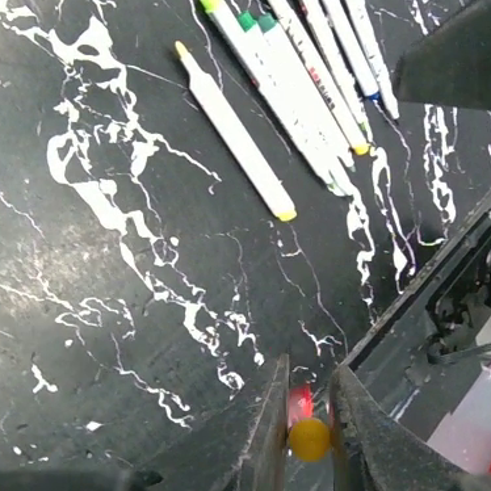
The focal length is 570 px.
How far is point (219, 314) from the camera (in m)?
0.317
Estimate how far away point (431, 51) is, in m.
0.173
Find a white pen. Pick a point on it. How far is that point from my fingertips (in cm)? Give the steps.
Where the fingertips would meet: pixel (306, 371), depth ≈ 14.9 cm
White pen: pixel (206, 91), depth ≈ 28.8 cm
Forward = object depth - fingertip depth = 28.8 - 14.9 = 13.9 cm
Right of the fingertips ≈ -5.3 cm
Down from the fingertips ≈ -12.5 cm
Distance = √(forward² + right² + down²) = √(13.9² + (-5.3)² + (-12.5)²) = 19.4 cm
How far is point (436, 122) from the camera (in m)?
0.448
